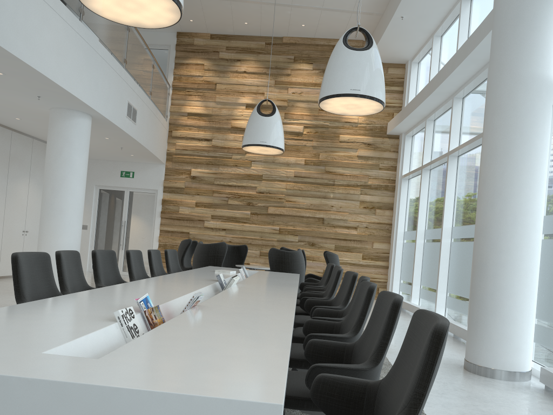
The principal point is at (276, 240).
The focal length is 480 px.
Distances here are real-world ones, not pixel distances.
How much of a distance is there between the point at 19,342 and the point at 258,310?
1.61 metres

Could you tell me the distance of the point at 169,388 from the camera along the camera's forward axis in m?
1.39

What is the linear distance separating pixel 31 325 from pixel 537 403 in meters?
4.09

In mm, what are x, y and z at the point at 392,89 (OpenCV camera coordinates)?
(3014, -3916, 12404)

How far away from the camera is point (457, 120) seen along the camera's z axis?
894cm

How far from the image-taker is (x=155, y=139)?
38.0ft

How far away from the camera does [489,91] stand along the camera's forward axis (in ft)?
17.3

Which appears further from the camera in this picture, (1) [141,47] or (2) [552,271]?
(1) [141,47]

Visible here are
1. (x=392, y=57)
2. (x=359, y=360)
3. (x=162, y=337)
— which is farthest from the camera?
(x=392, y=57)

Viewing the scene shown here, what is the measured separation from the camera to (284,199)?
41.4 ft

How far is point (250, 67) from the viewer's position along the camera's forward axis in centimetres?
1276

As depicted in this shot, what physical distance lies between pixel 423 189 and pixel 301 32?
5308 millimetres

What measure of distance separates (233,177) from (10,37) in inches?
298

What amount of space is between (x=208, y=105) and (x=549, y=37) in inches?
367

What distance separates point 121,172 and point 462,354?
33.3ft

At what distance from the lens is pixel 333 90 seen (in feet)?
19.7

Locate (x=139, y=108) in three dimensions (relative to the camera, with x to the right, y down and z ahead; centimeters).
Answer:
(-285, -273, 994)

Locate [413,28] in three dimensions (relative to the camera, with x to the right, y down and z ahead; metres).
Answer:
(3.00, -4.63, 10.48)

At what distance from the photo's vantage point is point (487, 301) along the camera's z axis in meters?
5.03

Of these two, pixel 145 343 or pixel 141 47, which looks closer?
pixel 145 343

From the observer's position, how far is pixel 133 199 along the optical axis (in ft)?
43.2

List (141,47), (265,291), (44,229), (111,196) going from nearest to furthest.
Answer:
(265,291) → (44,229) → (141,47) → (111,196)

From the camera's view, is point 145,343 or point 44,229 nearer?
point 145,343
